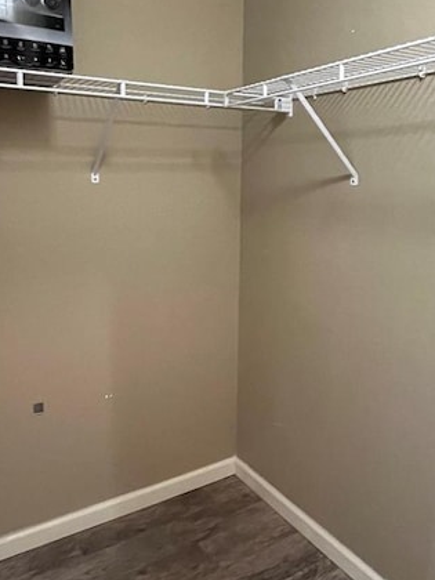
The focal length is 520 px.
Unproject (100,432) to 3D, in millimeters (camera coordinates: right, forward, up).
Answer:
(-489, 2145, -585)

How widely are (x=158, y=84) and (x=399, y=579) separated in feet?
6.23

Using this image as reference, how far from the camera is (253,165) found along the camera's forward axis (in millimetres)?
2211

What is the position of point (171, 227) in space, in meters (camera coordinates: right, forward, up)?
(-0.19, 2.15, 0.27)

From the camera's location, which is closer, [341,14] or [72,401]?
[341,14]

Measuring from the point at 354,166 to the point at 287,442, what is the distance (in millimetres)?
1168

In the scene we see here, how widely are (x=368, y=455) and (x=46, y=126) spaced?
1618mm

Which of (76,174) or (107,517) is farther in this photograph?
(107,517)

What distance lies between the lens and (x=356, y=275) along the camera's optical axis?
1799 mm

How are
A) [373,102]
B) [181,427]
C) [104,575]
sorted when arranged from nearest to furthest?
[373,102] → [104,575] → [181,427]

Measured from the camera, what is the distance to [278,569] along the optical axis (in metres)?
2.02

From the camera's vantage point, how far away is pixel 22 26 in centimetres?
142

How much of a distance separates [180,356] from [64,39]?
135cm

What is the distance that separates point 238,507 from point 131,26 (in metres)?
2.05

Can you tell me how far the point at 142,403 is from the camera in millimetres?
2236

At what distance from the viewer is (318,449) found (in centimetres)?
207

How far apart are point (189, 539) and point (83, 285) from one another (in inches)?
44.1

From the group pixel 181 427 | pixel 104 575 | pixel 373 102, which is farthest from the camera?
pixel 181 427

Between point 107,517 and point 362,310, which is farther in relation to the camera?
point 107,517

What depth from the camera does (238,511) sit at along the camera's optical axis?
2319 millimetres

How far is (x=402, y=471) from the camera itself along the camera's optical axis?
1.74 m

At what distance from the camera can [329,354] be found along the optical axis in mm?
1952

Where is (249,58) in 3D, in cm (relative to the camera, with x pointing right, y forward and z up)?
(13, 214, 98)
